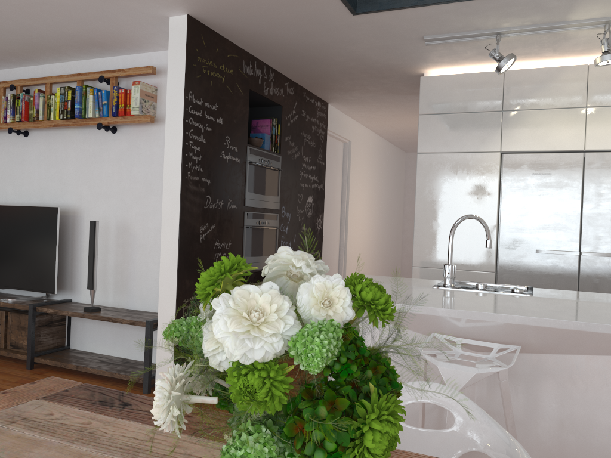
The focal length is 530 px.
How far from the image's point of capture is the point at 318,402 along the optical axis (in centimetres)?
62

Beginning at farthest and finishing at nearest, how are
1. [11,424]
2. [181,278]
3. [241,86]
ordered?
[241,86] > [181,278] > [11,424]

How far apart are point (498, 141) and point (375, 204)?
3.43m

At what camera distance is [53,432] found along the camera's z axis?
115 cm

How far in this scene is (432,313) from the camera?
7.58ft

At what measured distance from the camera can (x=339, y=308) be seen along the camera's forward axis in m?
0.64

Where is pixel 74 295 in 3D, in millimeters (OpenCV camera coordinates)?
(-1927, 556, 4421)

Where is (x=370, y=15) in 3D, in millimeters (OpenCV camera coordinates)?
(399, -1306, 3231)

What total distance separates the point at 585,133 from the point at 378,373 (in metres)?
3.76

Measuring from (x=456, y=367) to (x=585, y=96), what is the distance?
107 inches

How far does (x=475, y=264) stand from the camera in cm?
408

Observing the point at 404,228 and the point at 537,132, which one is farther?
the point at 404,228

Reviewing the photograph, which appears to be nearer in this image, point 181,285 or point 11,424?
point 11,424

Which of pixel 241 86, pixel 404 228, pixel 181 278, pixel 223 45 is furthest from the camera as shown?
pixel 404 228

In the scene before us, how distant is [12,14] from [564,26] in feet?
11.5

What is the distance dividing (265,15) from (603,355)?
8.58 ft

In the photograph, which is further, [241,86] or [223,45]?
[241,86]

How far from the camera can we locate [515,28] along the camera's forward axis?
10.9 ft

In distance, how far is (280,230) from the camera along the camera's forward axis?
465 centimetres

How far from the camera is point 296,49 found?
391 centimetres

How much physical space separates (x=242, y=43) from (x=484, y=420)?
3.11 meters

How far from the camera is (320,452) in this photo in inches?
23.7

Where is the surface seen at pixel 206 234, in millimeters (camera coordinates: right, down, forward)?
(-675, 35, 3619)
